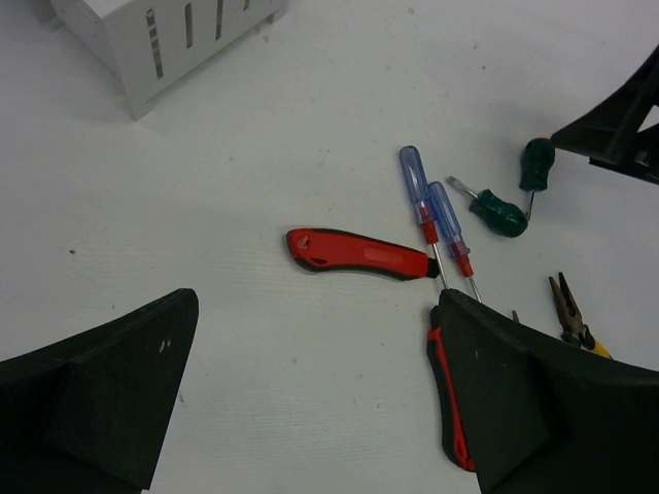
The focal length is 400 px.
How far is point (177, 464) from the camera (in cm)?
31.4
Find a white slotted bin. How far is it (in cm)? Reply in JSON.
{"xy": [151, 41], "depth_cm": 27.4}
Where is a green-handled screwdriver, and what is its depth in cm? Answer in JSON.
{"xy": [505, 218], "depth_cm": 41.6}
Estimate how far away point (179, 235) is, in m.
0.34
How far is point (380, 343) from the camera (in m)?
0.38
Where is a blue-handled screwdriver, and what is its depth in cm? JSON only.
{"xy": [440, 203], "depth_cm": 40.8}
